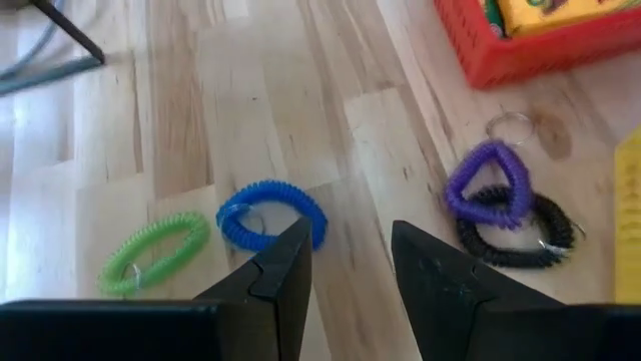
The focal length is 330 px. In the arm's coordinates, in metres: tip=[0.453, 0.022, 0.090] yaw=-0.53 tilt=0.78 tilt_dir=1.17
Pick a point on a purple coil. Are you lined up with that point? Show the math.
Purple coil: at (493, 150)
Where the gripper would land if it went straight down: (360, 272)
Offset right in the image ≈ 0.077 m
Offset up in the image ≈ 0.062 m
Image right, in the arm's axes = (cos(yaw), sin(yaw)) = (cos(-0.53), sin(-0.53)) = (0.863, -0.506)
Image up, in the arm's axes = (-sin(yaw), cos(yaw)) = (0.506, 0.863)
Move = offset right × image right + offset up × image up = 0.077 × (0.863, -0.506) + 0.062 × (0.506, 0.863) = (0.098, 0.015) m
Goal = tip + move = (0.453, 0.022) + (0.098, 0.015) = (0.551, 0.037) m
Distance to move = √(0.098² + 0.015²) = 0.099 m
Lined up (within 0.02 m)? 0.099 ≥ 0.02, so no
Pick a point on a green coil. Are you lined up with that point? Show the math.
Green coil: at (116, 286)
Where the gripper would land if it went straight down: (360, 272)
Offset right in the image ≈ -0.135 m
Offset up in the image ≈ -0.006 m
Image right, in the arm's axes = (cos(yaw), sin(yaw)) = (cos(-0.53), sin(-0.53)) = (0.863, -0.506)
Image up, in the arm's axes = (-sin(yaw), cos(yaw)) = (0.506, 0.863)
Move = offset right × image right + offset up × image up = -0.135 × (0.863, -0.506) + (-0.006) × (0.506, 0.863) = (-0.120, 0.063) m
Goal = tip + move = (0.453, 0.022) + (-0.120, 0.063) = (0.333, 0.085) m
Distance to move = √((-0.120)² + 0.063²) = 0.136 m
Lined up (within 0.02 m)? 0.136 ≥ 0.02, so no
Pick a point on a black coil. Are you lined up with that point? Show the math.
Black coil: at (495, 195)
Where the gripper would land if it went straight down: (360, 272)
Offset right in the image ≈ 0.074 m
Offset up in the image ≈ 0.036 m
Image right, in the arm's axes = (cos(yaw), sin(yaw)) = (cos(-0.53), sin(-0.53)) = (0.863, -0.506)
Image up, in the arm's axes = (-sin(yaw), cos(yaw)) = (0.506, 0.863)
Move = offset right × image right + offset up × image up = 0.074 × (0.863, -0.506) + 0.036 × (0.506, 0.863) = (0.082, -0.006) m
Goal = tip + move = (0.453, 0.022) + (0.082, -0.006) = (0.535, 0.016) m
Distance to move = √(0.082² + (-0.006)²) = 0.082 m
Lined up (within 0.02 m)? 0.082 ≥ 0.02, so no
